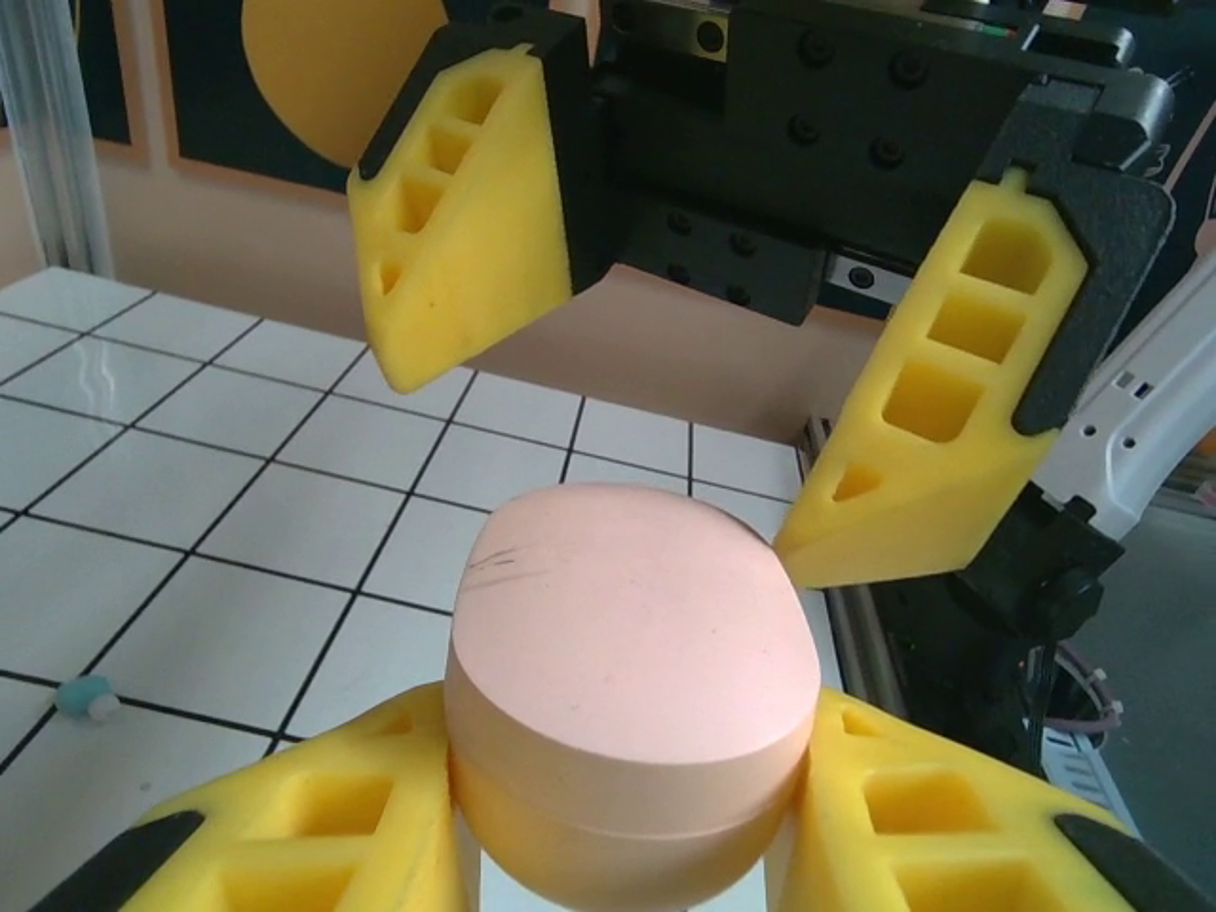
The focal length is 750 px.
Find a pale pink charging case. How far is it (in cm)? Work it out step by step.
Pixel: (631, 688)
Endpoints: (448, 676), (809, 724)
Apparent size = sqrt((809 - 448)^2 + (724 - 676)^2) = 364 px
True size ≈ 3.4 cm
Distance from the camera = focal length * true size / apparent size = 750 * 3.4 / 364 = 7.0 cm
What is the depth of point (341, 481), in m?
0.518
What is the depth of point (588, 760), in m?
0.063
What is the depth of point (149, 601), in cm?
40.3
